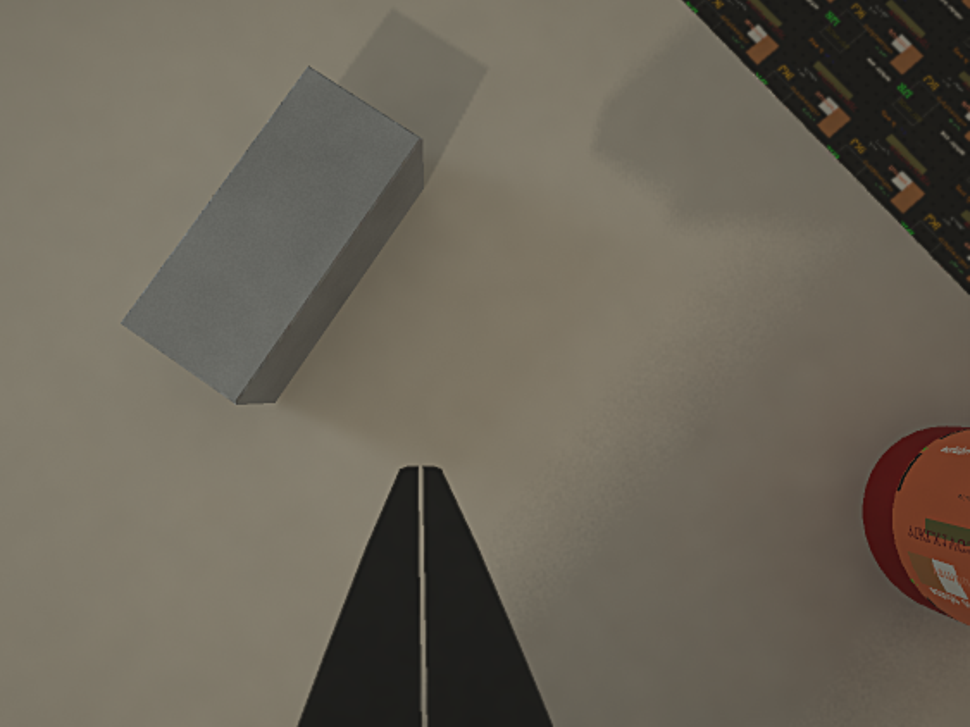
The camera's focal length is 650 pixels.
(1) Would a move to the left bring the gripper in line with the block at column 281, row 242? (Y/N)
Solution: Y
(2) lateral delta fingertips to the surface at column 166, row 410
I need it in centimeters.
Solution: Left: 9.1cm
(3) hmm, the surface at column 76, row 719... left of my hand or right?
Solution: Left
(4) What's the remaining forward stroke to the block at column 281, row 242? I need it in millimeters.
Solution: 94mm
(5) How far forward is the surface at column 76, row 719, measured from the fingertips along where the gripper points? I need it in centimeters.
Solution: 3.2cm
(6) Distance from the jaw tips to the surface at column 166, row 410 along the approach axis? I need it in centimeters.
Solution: 10.0cm
